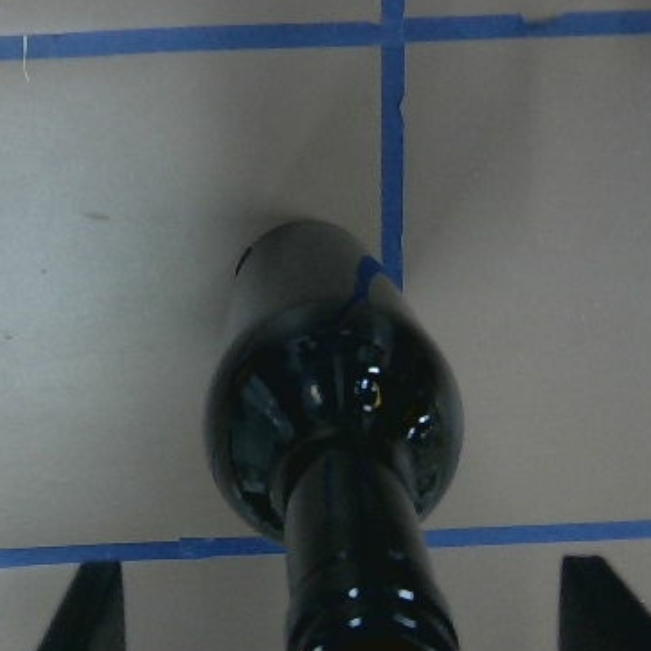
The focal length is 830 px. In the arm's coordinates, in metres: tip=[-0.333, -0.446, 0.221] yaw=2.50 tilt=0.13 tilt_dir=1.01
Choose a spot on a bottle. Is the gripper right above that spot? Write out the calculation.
Bottle: at (333, 419)
Going straight down, the gripper lands at: (337, 587)
Offset right in the image ≈ 0.003 m
Offset up in the image ≈ 0.016 m
Image right, in the arm's axes = (cos(yaw), sin(yaw)) = (cos(2.50), sin(2.50)) = (-0.801, 0.598)
Image up, in the arm's axes = (-sin(yaw), cos(yaw)) = (-0.598, -0.801)
Move = offset right * image right + offset up * image up = 0.003 * (-0.801, 0.598) + 0.016 * (-0.598, -0.801) = (-0.012, -0.011) m
New position = tip + move = (-0.333, -0.446) + (-0.012, -0.011) = (-0.345, -0.457) m
Length of the move = sqrt((-0.012)^2 + (-0.011)^2) = 0.016 m
Lined up (within 0.02 m)? 0.016 < 0.02, so yes
